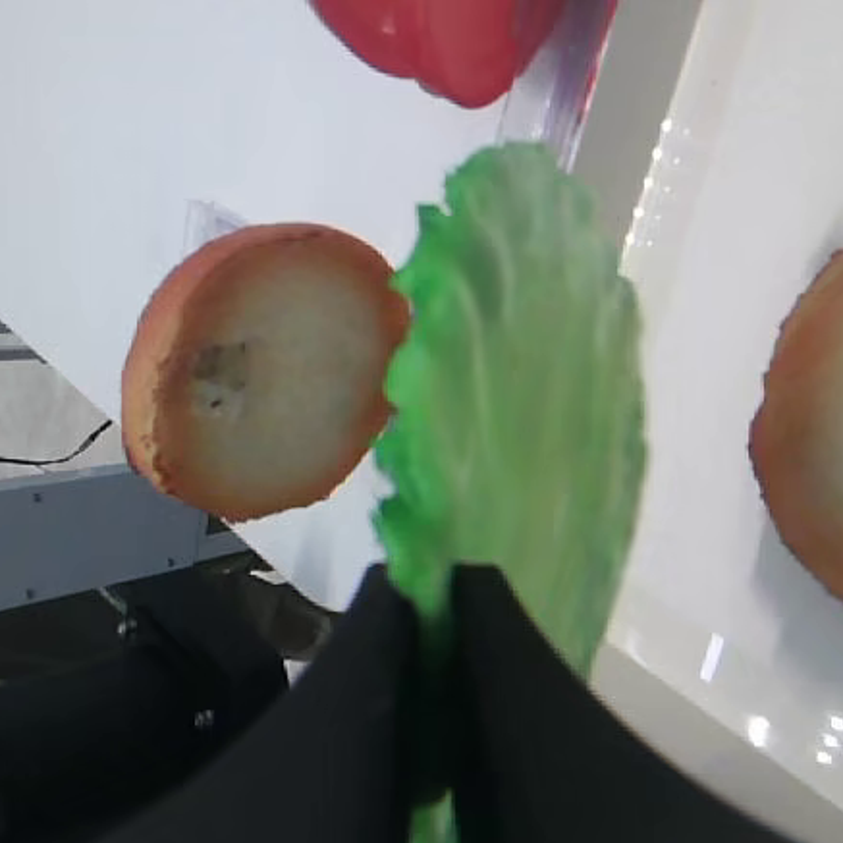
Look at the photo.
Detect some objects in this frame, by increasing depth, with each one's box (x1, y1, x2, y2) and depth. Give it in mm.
red tomato: [314, 0, 567, 108], 227 mm
round bread bun: [122, 224, 409, 521], 270 mm

